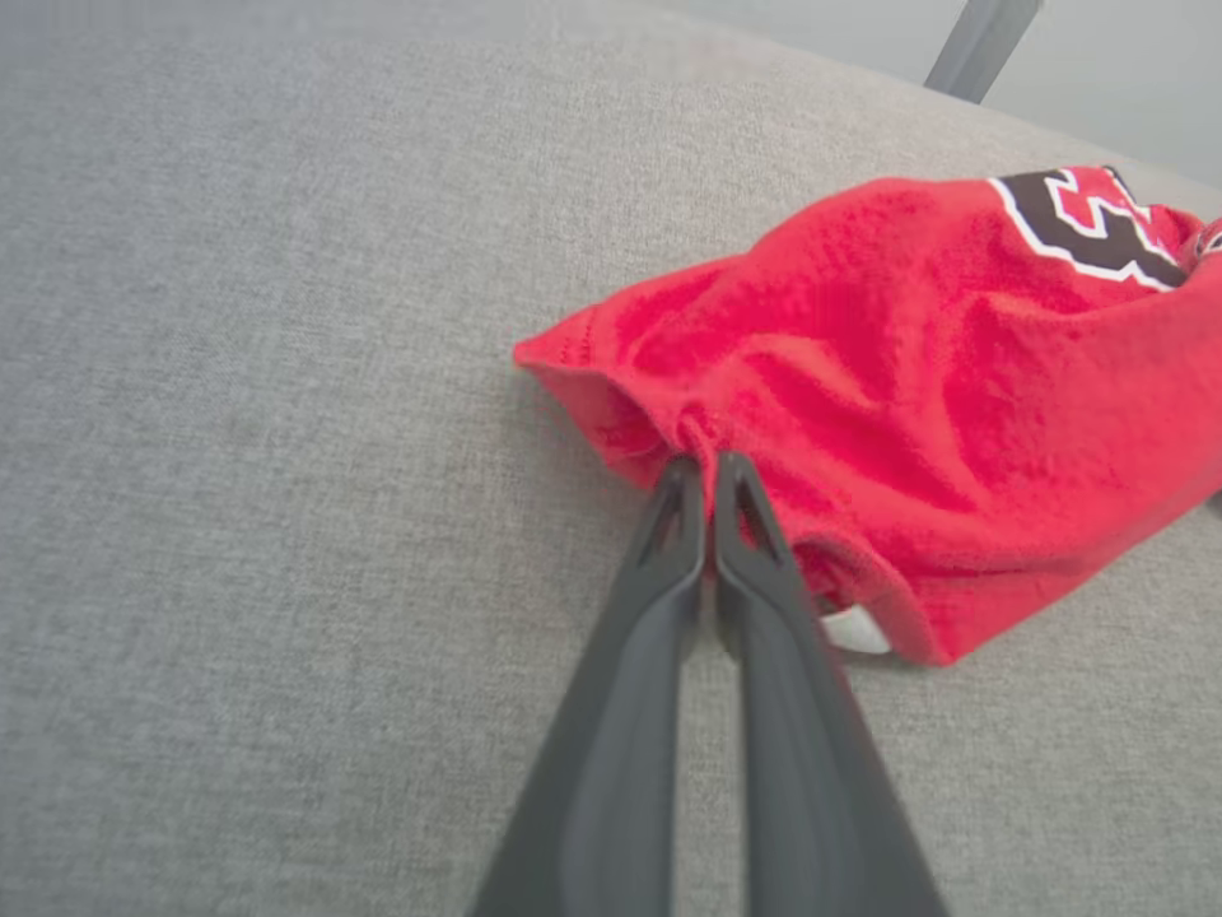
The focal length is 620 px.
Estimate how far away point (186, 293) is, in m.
0.162
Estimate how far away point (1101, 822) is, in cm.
15.4
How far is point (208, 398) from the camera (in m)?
0.148
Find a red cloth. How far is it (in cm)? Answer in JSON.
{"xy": [1002, 358], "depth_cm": 16.4}
